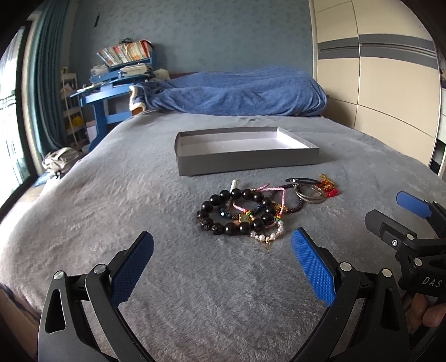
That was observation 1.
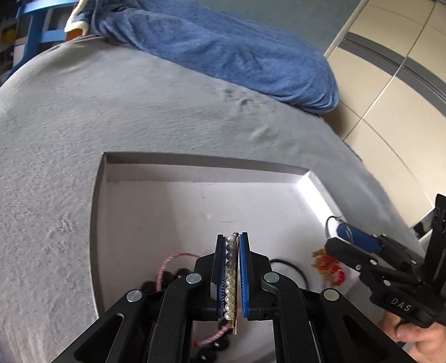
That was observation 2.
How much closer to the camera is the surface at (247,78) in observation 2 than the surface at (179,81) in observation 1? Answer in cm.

45.4 cm

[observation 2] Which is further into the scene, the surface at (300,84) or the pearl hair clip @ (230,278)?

The surface at (300,84)

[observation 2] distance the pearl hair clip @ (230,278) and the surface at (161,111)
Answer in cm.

30.1 cm

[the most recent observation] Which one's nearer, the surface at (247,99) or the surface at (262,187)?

The surface at (262,187)

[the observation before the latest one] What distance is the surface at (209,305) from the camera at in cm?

10.6 cm

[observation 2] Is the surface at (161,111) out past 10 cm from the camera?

Yes

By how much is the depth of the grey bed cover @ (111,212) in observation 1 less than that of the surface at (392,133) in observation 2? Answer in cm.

76.2 cm

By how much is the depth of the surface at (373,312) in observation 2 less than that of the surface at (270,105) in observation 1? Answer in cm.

84.7 cm

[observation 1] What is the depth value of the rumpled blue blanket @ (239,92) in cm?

102.9 cm

